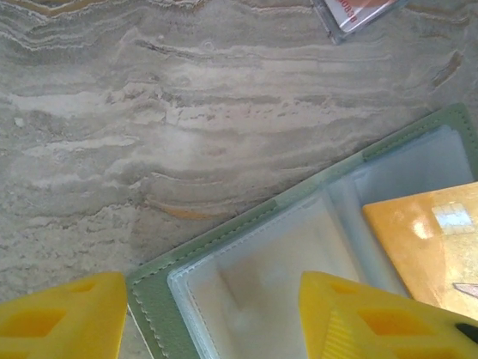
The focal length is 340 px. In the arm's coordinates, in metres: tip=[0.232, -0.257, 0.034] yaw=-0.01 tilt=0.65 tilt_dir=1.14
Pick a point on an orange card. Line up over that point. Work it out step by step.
Orange card: at (426, 253)
Spot straight below the gripper: (194, 277)
Gap right in the image ≈ 0.078 m
Gap up in the image ≈ 0.007 m
Image right, in the arm's axes = (cos(yaw), sin(yaw)) = (cos(-0.01), sin(-0.01)) = (1.000, -0.010)
Image up, in the arm's axes = (-sin(yaw), cos(yaw)) = (0.010, 1.000)
Move = gap right × image right + gap up × image up = 0.078 × (1.000, -0.010) + 0.007 × (0.010, 1.000) = (0.078, 0.006) m
New position = tip + move = (0.232, -0.257) + (0.078, 0.006) = (0.310, -0.251) m
Distance to move = √(0.078² + 0.006²) = 0.078 m
Lined up before moving (within 0.02 m)? 0.078 ≥ 0.02, so no
